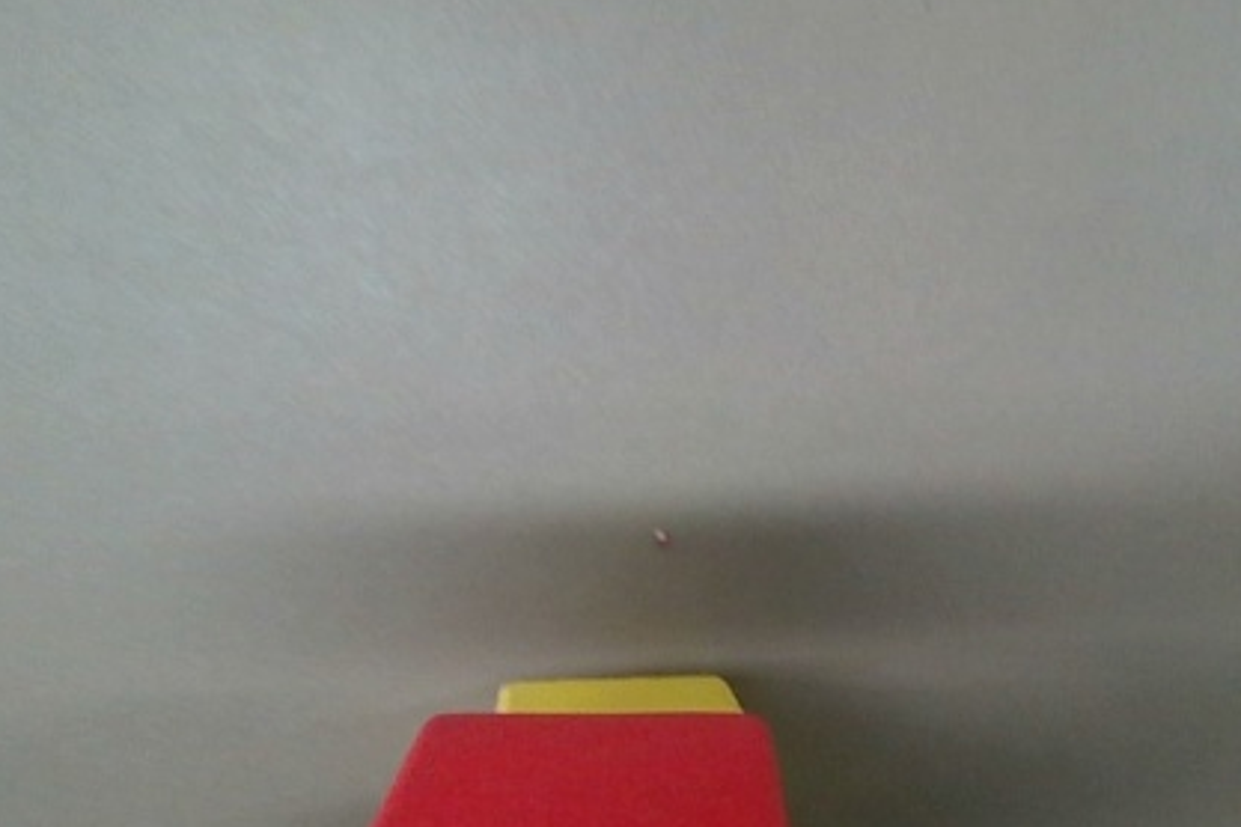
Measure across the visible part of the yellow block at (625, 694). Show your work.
True span ≈ 5.1 cm
Edge pixels: (498, 694), (733, 694)
Apparent span = 733 − 498 = 235 px
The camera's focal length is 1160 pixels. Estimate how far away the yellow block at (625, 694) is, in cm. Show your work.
Distance = focal length × true span ÷ apparent span = 1160 × 5.1 ÷ 235 = 25.2 cm
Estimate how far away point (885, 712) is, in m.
0.262
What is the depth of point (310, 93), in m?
0.235
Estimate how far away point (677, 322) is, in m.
0.247
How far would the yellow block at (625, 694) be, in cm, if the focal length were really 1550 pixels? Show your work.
Distance = focal length × true span ÷ apparent span = 1550 × 5.1 ÷ 235 = 33.6 cm
